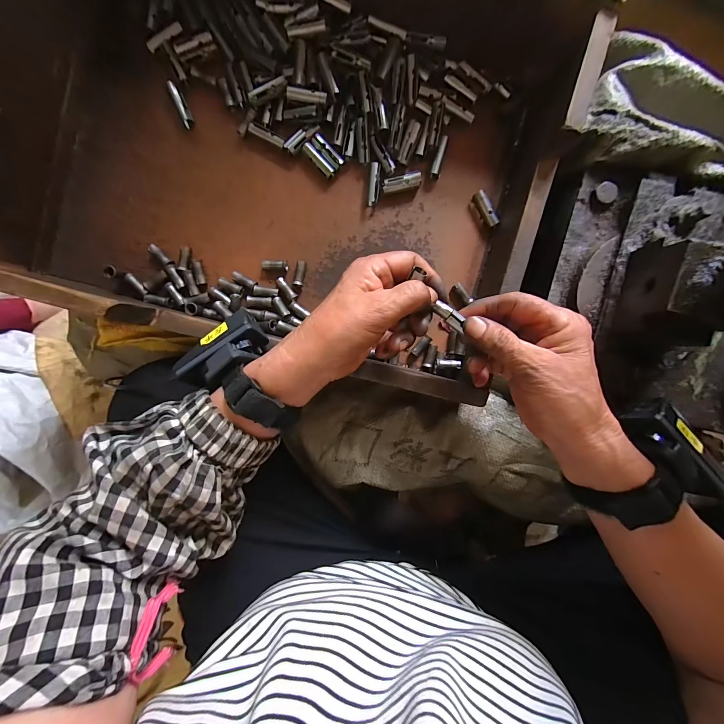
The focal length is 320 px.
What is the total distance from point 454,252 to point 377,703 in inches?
14.20

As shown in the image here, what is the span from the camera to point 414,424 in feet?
1.128

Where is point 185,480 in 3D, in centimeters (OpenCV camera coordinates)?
(-12.0, 8.1, 21.7)

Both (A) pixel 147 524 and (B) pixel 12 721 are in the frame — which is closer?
(B) pixel 12 721

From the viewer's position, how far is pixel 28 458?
0.428 m

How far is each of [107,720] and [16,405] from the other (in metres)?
0.452

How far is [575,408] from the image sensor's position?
208 mm

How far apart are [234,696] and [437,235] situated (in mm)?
394

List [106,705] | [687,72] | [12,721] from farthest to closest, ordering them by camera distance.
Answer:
[687,72], [106,705], [12,721]

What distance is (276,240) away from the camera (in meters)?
0.325

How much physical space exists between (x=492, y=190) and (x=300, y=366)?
10.67 inches

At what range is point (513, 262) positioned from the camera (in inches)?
11.01

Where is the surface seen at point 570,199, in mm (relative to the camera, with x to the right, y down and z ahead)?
(198, -154, 304)

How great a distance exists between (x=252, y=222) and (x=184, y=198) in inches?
2.81

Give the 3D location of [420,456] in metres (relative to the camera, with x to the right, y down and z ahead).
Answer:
(0.063, 0.102, 0.347)

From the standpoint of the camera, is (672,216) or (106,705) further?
(672,216)

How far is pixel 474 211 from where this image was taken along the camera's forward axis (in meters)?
0.328

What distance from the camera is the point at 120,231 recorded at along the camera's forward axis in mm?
318

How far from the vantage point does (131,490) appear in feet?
0.728

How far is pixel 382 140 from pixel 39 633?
0.428m

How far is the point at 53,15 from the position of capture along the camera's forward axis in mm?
265

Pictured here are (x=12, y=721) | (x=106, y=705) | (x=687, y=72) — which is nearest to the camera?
(x=12, y=721)

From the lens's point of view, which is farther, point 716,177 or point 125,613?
point 716,177
